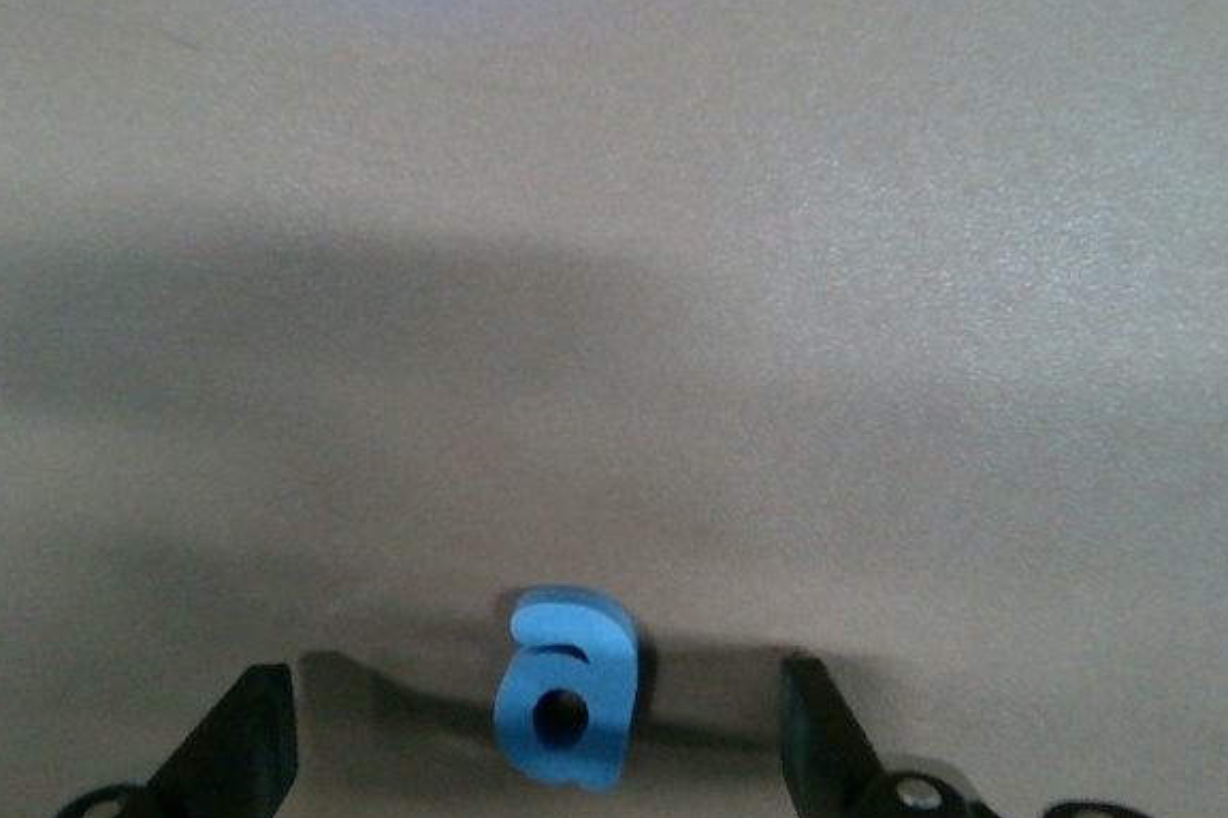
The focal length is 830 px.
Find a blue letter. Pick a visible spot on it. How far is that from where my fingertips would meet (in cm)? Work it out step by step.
Where the fingertips would meet: pixel (538, 672), depth ≈ 16.4 cm
Blue letter: pixel (568, 693), depth ≈ 14.9 cm
Ahead = object depth - fingertip depth = 14.9 - 16.4 = -1.5 cm
Right of the fingertips ≈ 0.6 cm
Down from the fingertips ≈ -0.1 cm
Total distance = sqrt(ahead^2 + right^2 + down^2) = sqrt((-1.5)^2 + 0.6^2 + (-0.1)^2) = 1.6 cm
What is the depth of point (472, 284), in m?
0.14
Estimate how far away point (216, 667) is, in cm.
15.6
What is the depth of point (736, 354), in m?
0.14
